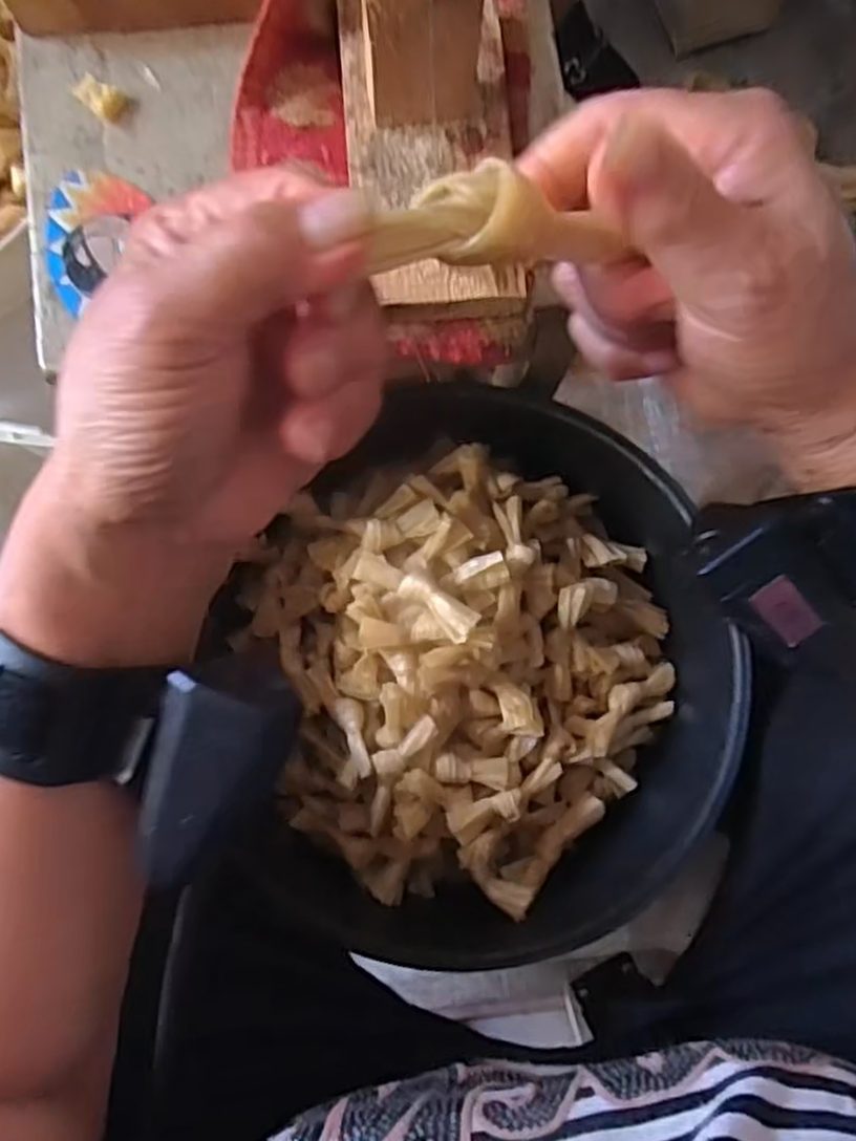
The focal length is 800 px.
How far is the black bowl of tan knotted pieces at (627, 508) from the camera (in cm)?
46.4
